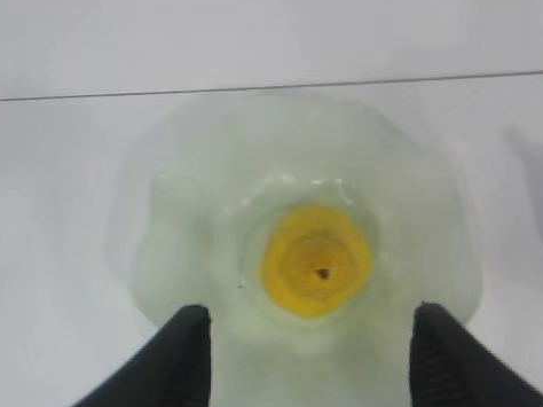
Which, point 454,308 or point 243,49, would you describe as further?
point 243,49

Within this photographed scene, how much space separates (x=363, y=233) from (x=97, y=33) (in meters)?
0.25

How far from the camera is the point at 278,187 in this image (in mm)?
406

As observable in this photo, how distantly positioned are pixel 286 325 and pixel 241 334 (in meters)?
0.03

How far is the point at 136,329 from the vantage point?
1.264 feet

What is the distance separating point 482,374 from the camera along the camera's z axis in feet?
0.29

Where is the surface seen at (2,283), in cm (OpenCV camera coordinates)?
(-17.7, 5.3, 38.7)

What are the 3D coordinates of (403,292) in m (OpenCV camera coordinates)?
(0.094, 0.063, 0.395)

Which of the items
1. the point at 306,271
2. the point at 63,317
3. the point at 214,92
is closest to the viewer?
the point at 306,271

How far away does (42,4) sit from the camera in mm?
431

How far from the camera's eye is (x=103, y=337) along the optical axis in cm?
38.3

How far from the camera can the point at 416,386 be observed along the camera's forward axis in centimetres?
11.4

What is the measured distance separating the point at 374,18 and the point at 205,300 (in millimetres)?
257

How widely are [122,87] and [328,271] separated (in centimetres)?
20.4

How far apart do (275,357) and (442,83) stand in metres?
0.25

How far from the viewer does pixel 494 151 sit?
1.431 feet

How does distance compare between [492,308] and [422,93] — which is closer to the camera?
[492,308]

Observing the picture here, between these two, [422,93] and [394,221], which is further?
[422,93]

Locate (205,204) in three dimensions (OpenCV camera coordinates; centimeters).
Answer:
(-4.6, 0.1, 39.7)

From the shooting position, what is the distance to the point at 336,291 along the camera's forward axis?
367mm

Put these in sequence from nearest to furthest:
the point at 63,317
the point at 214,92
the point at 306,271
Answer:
the point at 306,271
the point at 63,317
the point at 214,92

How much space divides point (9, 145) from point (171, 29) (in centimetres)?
14.3

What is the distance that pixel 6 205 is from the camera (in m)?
0.40
